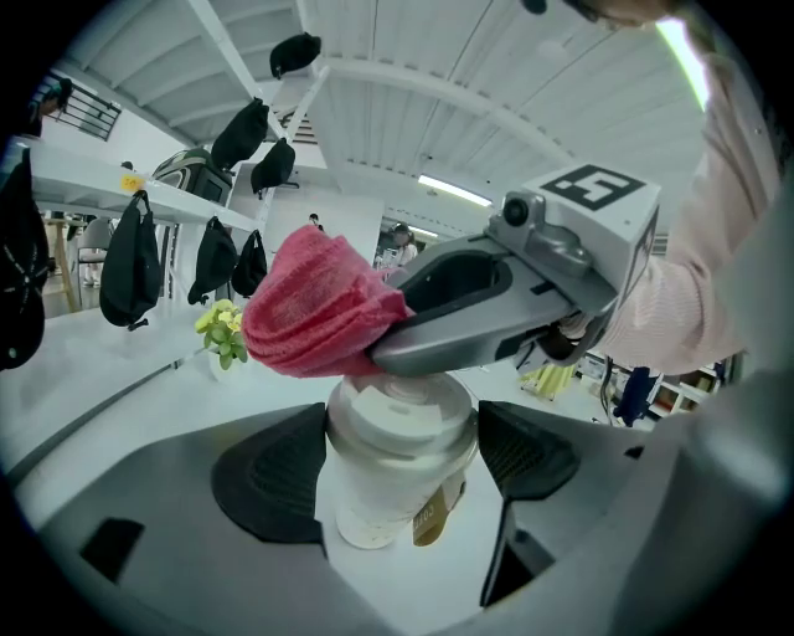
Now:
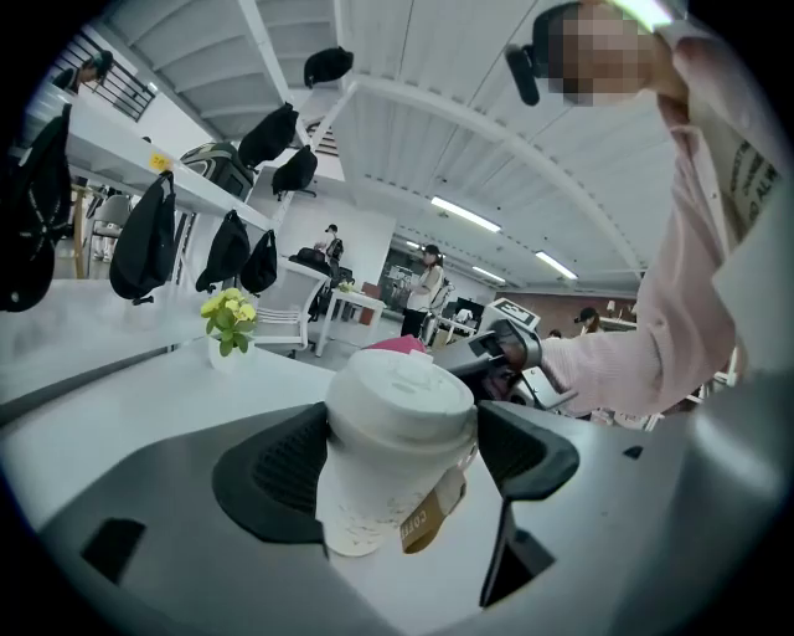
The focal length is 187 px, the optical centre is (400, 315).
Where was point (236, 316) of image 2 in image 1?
[231, 327]
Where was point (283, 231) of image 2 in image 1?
[269, 229]
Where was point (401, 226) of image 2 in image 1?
[390, 208]
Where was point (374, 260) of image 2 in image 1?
[365, 246]
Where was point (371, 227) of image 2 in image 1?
[359, 213]
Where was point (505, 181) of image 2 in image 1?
[493, 154]
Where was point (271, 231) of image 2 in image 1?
[256, 232]
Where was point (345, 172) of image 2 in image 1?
[326, 158]
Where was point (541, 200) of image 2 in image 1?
[531, 171]
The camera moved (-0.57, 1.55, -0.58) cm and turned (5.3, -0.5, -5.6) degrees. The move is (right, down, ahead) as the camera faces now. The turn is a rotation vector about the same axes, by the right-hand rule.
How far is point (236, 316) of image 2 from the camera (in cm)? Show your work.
In image 1: (231, 327)
Lens distortion: too large to triangulate
Estimated depth ~ 25.9 cm
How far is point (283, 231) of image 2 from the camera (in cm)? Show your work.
In image 1: (269, 229)
Lens distortion: too large to triangulate
Estimated depth ~ 382.3 cm
